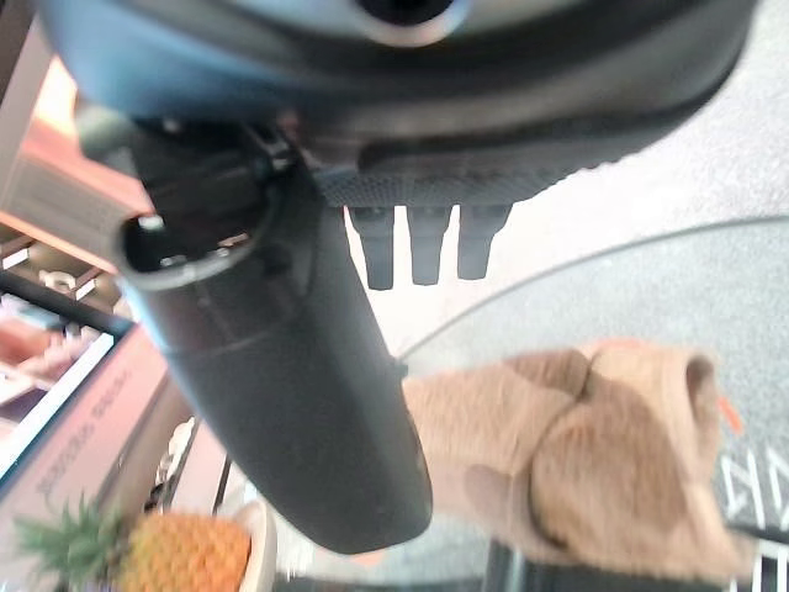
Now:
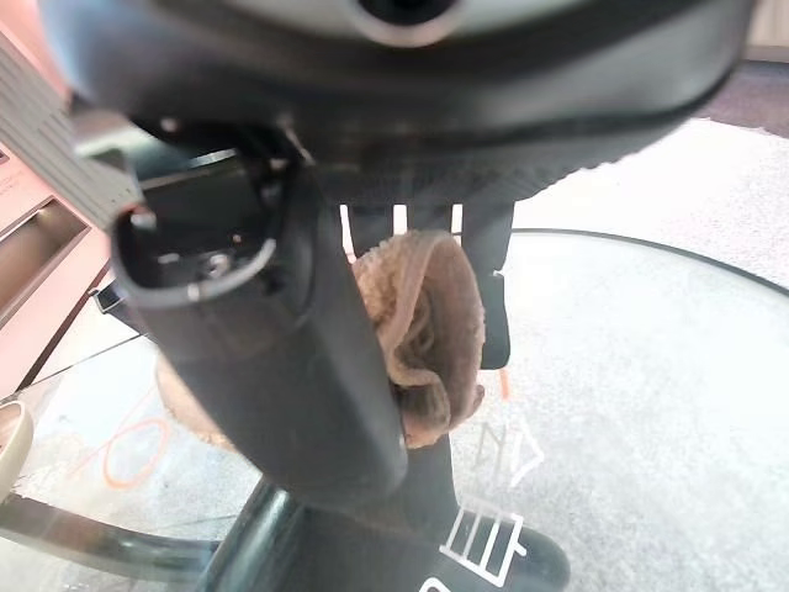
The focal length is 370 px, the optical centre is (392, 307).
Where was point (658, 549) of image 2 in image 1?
out of view
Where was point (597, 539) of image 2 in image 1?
out of view
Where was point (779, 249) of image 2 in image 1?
out of view
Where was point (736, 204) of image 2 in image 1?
out of view
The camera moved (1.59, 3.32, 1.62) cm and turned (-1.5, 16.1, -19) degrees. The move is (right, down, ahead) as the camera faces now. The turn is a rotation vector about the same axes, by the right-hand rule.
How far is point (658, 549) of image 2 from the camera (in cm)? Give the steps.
In image 1: out of view, so can't triangulate
Estimated depth ≈ 38.5 cm
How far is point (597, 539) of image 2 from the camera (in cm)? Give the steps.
In image 1: out of view, so can't triangulate
Estimated depth ≈ 41.3 cm
